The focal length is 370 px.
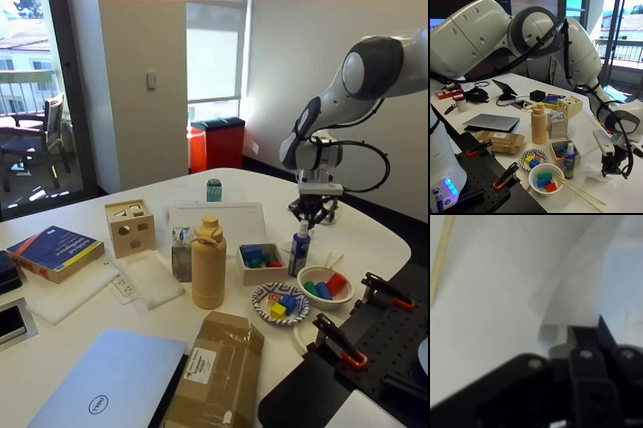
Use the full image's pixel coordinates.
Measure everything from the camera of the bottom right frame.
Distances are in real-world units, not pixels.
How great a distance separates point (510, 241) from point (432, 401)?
0.118 m

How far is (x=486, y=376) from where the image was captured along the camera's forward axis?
4.54 inches

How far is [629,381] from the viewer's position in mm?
114

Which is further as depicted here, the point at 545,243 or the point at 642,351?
the point at 545,243

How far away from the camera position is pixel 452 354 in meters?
0.240

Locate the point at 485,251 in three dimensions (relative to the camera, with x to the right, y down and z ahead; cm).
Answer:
(-3.3, -4.5, 23.1)

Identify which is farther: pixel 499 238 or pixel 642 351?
pixel 499 238

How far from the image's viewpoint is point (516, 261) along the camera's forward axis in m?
0.233

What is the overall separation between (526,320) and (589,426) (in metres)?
0.154

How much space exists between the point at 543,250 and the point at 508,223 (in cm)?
2.8

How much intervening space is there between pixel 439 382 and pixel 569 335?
4.74 inches

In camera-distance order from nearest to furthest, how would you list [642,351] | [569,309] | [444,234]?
[642,351] < [569,309] < [444,234]

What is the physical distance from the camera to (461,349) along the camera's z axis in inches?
9.44

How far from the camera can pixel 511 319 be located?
238 mm

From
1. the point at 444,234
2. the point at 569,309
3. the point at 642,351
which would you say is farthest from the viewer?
the point at 444,234

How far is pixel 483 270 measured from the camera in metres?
0.233

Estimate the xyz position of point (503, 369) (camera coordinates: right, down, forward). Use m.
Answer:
(-0.011, 0.015, 0.119)

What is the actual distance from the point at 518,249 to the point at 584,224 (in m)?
0.045

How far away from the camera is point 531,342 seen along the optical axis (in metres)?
0.241

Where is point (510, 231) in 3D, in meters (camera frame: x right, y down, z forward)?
(-0.017, -0.058, 0.230)

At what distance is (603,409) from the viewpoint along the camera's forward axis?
0.095m

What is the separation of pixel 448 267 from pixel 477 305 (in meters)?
0.031
